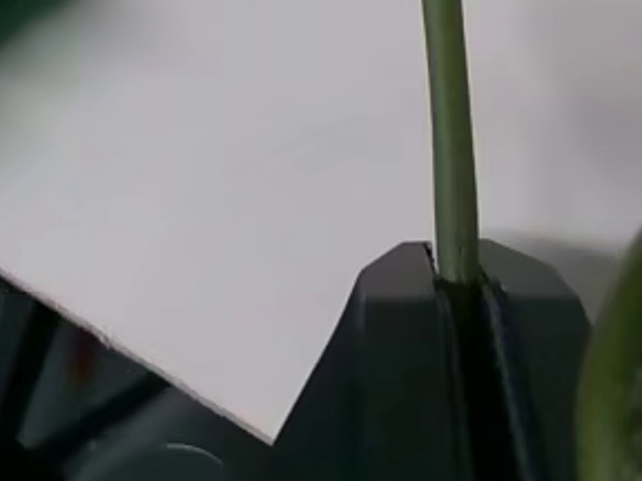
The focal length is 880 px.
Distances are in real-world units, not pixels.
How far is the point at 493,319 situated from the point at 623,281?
17 millimetres

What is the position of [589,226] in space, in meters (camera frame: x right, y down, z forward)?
(0.034, -0.002, 0.109)

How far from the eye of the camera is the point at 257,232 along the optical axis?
0.443 feet

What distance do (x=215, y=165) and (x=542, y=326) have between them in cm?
7.6

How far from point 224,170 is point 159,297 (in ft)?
0.079

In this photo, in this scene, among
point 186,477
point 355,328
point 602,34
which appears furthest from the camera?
point 186,477

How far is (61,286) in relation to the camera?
155 millimetres

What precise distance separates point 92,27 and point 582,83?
0.083 metres

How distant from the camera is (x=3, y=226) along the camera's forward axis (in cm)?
16.1

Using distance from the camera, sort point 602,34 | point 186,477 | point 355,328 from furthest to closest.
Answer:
point 186,477
point 602,34
point 355,328

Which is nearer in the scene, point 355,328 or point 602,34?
point 355,328

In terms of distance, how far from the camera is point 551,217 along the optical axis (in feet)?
0.365

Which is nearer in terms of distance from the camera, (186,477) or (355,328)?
(355,328)

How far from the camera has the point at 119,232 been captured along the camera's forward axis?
14.8 cm

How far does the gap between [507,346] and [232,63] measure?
0.261 feet

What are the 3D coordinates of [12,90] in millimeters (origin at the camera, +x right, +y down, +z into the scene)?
(-55, -27, 157)

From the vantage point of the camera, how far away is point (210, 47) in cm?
13.9

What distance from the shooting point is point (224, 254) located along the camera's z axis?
0.454 ft

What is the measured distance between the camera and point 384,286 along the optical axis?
0.080 meters

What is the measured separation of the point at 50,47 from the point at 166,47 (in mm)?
25

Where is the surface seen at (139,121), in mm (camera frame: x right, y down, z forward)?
(-30, -20, 145)

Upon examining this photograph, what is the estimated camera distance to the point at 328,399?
6.9 cm

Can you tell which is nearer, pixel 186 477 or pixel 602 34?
pixel 602 34
